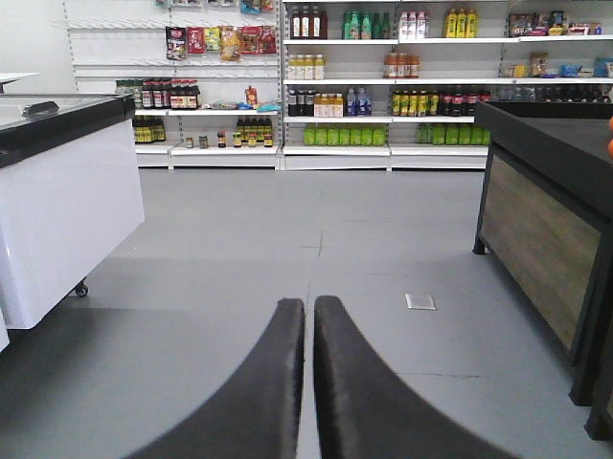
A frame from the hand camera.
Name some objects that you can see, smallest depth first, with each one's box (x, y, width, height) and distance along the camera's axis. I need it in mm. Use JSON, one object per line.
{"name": "white chest freezer", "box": [0, 95, 144, 234], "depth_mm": 1407}
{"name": "yellow bottle", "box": [465, 9, 13, 29], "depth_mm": 3620}
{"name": "yellow bottle", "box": [456, 9, 10, 29], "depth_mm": 3621}
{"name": "yellow bottle", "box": [444, 9, 14, 29], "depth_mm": 3634}
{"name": "white bottle", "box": [407, 11, 10, 28], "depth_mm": 3637}
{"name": "white bottle", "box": [416, 11, 10, 28], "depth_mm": 3652}
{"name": "white store shelf", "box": [283, 145, 107, 12], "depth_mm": 3907}
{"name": "white store shelf", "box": [170, 145, 108, 12], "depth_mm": 3929}
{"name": "green bottle", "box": [445, 123, 14, 22], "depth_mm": 3943}
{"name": "green bottle", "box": [432, 123, 13, 22], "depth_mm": 3944}
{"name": "red snack bag", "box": [187, 27, 19, 28], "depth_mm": 3967}
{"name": "green bottle", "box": [304, 124, 11, 21], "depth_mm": 3976}

